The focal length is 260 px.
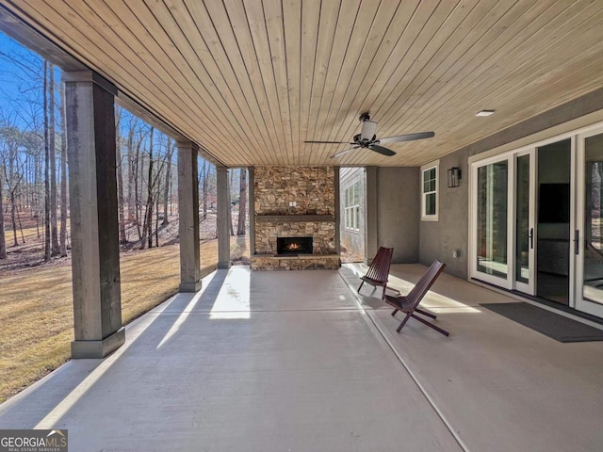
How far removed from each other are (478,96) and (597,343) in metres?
2.99

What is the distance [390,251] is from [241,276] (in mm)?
3452

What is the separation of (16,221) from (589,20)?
10398 millimetres

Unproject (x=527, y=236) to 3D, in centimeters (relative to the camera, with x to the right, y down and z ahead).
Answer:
(358, 17, 412)

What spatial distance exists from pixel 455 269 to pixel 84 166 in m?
6.66

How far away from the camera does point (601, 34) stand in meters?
2.10

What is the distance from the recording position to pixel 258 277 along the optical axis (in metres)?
6.07

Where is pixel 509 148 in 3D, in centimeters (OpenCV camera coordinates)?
(346, -130, 433)

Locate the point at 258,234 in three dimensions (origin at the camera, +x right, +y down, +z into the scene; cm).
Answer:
(-119, 25, 723)

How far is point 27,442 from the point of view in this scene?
162 cm

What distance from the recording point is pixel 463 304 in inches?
157

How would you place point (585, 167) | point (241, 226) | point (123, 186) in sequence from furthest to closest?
point (241, 226)
point (123, 186)
point (585, 167)

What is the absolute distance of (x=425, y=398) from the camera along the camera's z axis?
1936 mm

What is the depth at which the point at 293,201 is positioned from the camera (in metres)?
7.29

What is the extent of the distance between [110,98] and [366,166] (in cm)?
586

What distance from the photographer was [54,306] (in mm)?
3994

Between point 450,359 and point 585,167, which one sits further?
point 585,167

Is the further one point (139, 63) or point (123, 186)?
point (123, 186)

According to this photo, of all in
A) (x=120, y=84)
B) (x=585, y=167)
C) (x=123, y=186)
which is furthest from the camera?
(x=123, y=186)

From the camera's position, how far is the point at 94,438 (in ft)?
5.27

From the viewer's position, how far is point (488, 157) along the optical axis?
4.81m

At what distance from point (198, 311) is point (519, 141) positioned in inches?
222

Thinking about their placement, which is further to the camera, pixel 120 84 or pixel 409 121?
pixel 409 121
